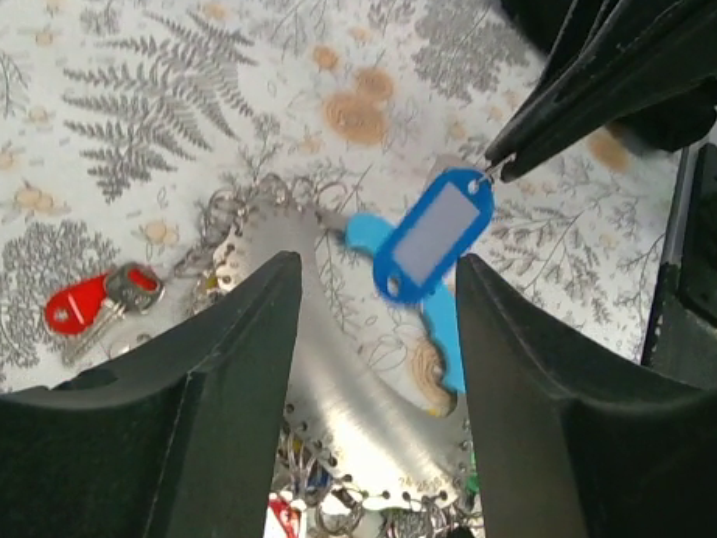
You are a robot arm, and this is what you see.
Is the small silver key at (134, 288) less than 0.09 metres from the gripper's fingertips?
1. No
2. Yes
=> 1. No
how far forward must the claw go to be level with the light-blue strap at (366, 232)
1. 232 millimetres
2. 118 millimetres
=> 2. 118 millimetres
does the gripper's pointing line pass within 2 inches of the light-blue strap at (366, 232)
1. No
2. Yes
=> 1. No
